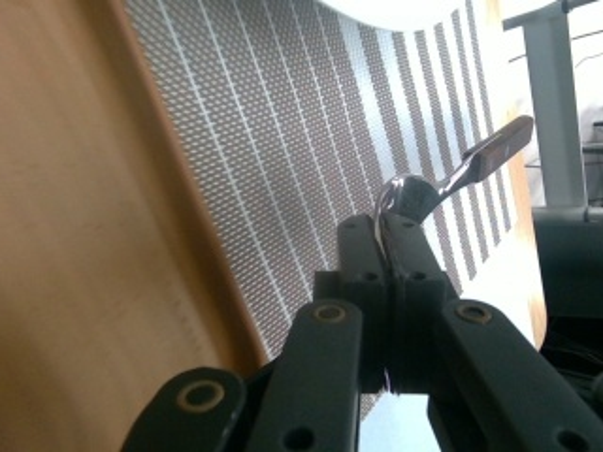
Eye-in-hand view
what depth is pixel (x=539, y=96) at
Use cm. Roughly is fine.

roughly 210cm

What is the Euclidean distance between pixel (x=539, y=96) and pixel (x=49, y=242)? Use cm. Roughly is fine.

roughly 252cm

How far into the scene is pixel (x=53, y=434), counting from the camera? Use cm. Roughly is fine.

roughly 10cm

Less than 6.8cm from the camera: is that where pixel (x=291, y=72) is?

no

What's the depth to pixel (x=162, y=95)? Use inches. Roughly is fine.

roughly 4in

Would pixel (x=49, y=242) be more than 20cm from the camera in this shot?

no

